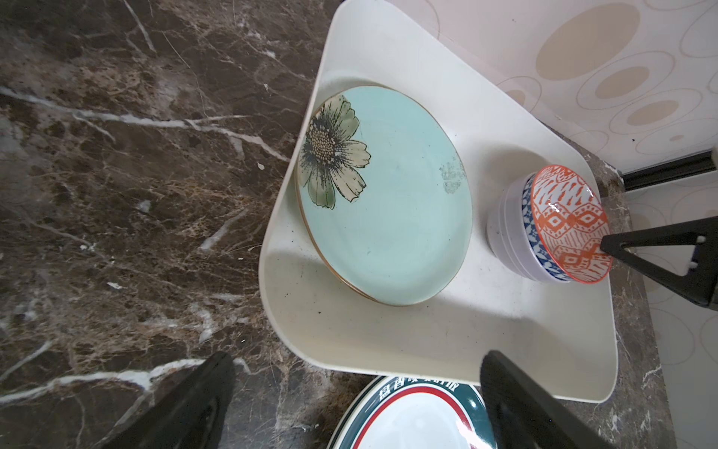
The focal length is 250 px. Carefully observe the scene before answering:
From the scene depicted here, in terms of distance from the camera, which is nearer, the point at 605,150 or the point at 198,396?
the point at 198,396

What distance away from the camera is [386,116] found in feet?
0.85

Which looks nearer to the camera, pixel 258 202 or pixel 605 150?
pixel 258 202

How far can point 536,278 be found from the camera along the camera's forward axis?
26.1 centimetres

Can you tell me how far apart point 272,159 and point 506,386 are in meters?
0.21

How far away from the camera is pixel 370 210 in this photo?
236 millimetres

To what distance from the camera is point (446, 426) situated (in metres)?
0.23

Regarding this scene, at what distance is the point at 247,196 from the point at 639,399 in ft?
2.17

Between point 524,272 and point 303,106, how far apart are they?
10.87 inches

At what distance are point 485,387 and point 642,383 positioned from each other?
0.59m

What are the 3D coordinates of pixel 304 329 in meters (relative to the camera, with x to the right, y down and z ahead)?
(-0.041, 0.079, 0.202)

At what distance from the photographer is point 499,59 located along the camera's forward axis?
369mm

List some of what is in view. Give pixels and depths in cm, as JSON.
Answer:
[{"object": "white plate", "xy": [408, 422], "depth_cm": 21.7}]

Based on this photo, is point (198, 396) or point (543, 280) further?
point (543, 280)

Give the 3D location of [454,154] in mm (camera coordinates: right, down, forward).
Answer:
(111, -74, 286)

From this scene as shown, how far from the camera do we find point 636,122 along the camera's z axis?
1.491 ft

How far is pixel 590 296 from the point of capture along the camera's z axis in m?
0.29

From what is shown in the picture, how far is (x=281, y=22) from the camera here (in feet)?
0.81
